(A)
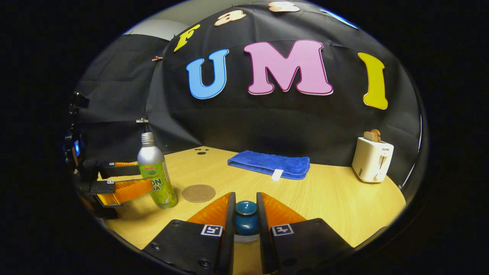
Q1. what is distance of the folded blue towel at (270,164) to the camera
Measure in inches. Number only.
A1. 20.0

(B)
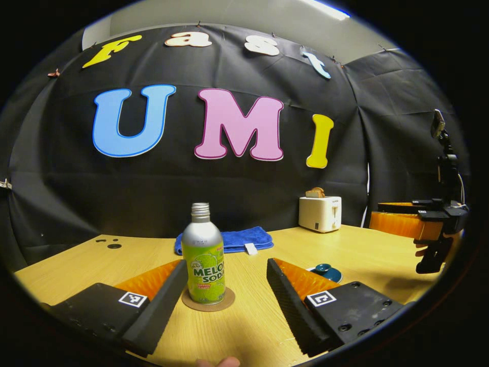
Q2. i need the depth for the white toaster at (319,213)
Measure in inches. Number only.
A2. 23.0

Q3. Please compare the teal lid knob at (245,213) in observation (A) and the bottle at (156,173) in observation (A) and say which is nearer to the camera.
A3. teal lid knob

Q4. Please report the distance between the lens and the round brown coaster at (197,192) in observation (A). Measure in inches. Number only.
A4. 12.4

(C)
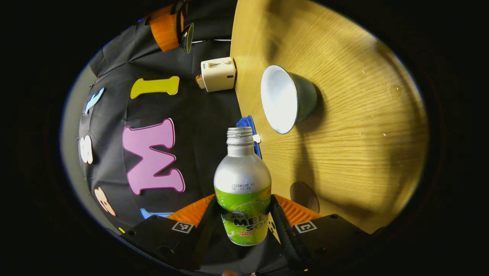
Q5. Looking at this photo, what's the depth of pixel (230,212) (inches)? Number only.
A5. 4.1

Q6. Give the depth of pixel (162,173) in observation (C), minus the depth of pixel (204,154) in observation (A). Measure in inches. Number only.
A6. -12.7

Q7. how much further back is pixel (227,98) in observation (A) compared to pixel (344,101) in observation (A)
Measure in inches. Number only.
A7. 10.7

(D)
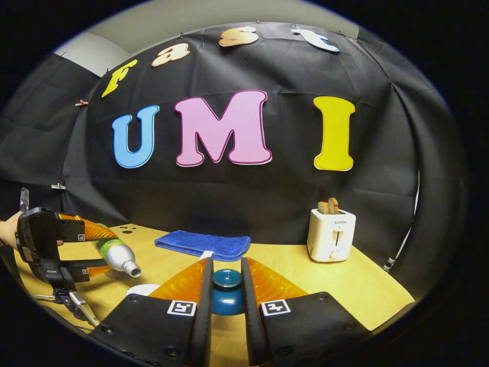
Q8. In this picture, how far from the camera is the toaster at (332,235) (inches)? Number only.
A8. 14.6

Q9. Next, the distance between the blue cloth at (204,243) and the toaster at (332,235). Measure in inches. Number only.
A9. 17.5

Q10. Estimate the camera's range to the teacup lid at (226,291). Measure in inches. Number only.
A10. 3.6

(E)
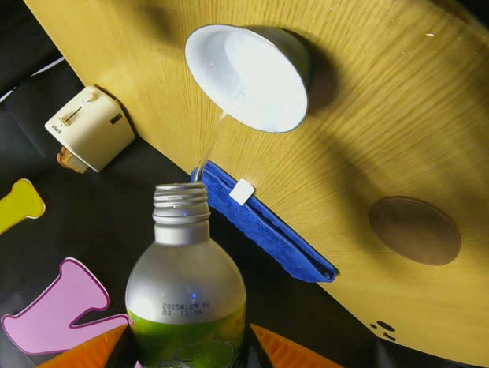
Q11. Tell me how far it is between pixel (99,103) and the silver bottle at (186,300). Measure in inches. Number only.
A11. 17.7

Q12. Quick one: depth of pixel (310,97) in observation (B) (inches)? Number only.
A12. 25.6

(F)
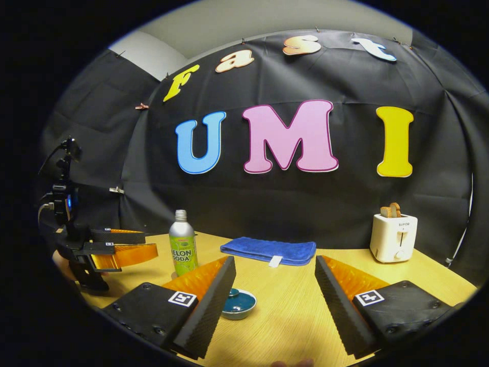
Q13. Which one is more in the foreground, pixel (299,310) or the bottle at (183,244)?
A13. pixel (299,310)

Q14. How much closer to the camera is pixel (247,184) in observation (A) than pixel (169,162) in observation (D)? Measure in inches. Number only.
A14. 10.1

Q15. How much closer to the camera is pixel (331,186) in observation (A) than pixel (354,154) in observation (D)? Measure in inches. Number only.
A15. 6.9

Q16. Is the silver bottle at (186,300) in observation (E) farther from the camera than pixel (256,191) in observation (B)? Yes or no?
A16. no

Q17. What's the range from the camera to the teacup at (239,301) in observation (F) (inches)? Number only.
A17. 7.7

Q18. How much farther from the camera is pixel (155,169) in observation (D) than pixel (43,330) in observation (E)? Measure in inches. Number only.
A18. 14.7

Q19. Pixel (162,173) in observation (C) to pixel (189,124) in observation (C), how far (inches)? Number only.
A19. 9.6

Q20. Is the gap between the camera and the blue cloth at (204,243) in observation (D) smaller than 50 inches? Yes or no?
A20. yes

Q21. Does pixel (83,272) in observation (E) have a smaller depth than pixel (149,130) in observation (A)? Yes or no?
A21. yes

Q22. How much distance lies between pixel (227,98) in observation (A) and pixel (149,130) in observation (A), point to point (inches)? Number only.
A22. 34.2

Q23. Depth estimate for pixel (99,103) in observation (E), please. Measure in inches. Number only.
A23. 15.4

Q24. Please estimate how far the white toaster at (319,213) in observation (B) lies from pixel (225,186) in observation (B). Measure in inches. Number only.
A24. 15.0

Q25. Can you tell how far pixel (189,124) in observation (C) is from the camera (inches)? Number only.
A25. 17.5

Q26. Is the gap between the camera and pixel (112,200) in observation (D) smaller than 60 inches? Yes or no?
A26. yes

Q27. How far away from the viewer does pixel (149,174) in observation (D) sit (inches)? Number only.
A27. 26.1

